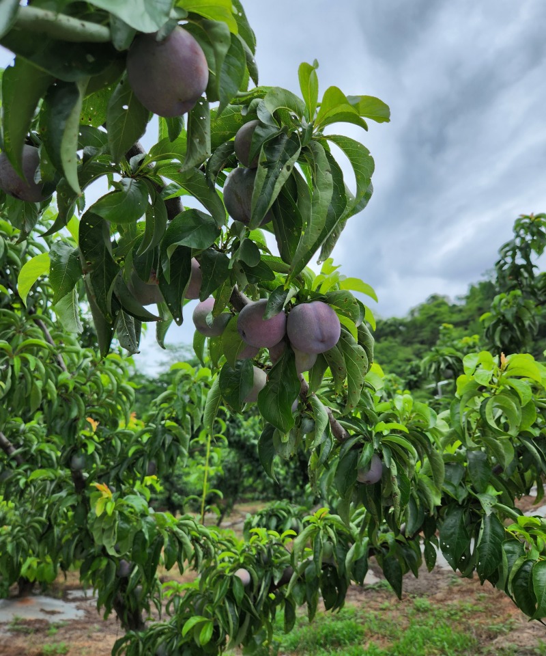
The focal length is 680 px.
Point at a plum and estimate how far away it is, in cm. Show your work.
Position in the image: (167, 72)
Endpoints: (153, 34), (183, 113)
Apparent size = sqrt((183 - 153)**2 + (113 - 34)**2) = 85 px
Real size ~ 5.9 cm
Distance from the camera = focal length * real size / apparent size = 680 * 5.9 / 85 = 47.2 cm
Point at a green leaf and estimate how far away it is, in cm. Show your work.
Position in the image: (316, 208)
Endpoints: (290, 281), (323, 147)
Apparent size = sqrt((323 - 290)**2 + (281 - 147)**2) = 138 px
Real size ~ 11.4 cm
Distance from the camera = focal length * real size / apparent size = 680 * 11.4 / 138 = 56.2 cm
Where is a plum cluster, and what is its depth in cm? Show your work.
Position in the image: (275, 332)
Endpoints: (196, 328), (339, 336)
Apparent size = sqrt((339 - 196)**2 + (336 - 328)**2) = 143 px
Real size ~ 14.0 cm
Distance from the camera = focal length * real size / apparent size = 680 * 14.0 / 143 = 66.6 cm
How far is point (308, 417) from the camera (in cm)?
84.3
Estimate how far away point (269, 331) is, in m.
0.660
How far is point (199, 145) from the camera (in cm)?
52.5
